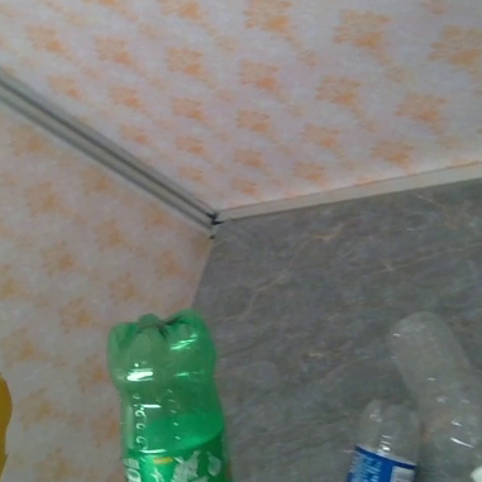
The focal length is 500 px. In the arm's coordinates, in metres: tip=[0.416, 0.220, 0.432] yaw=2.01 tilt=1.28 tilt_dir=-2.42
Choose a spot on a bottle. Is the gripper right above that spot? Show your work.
Bottle: pixel (160, 358)
Spot straight below the gripper: right of the image
Offset right in the image ≈ -0.148 m
Offset up in the image ≈ 0.082 m
Image right, in the arm's axes = (cos(yaw), sin(yaw)) = (cos(2.01), sin(2.01)) = (-0.425, 0.905)
Image up, in the arm's axes = (-sin(yaw), cos(yaw)) = (-0.905, -0.425)
Move = offset right × image right + offset up × image up = -0.148 × (-0.425, 0.905) + 0.082 × (-0.905, -0.425) = (-0.011, -0.169) m
New position = tip + move = (0.416, 0.220) + (-0.011, -0.169) = (0.405, 0.051) m
Length of the move = √((-0.011)² + (-0.169)²) = 0.169 m
Lined up (within 0.02 m)? 0.169 ≥ 0.02, so no
